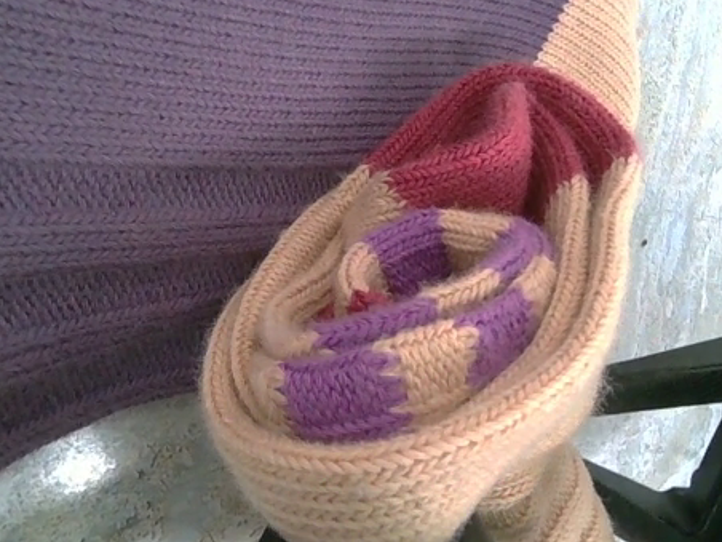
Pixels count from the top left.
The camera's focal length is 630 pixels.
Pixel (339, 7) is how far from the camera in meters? 0.093
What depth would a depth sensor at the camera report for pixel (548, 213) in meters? 0.087
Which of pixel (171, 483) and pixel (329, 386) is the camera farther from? pixel (171, 483)
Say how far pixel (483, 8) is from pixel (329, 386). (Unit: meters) 0.077
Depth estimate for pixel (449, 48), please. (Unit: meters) 0.106
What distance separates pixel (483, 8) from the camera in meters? 0.109
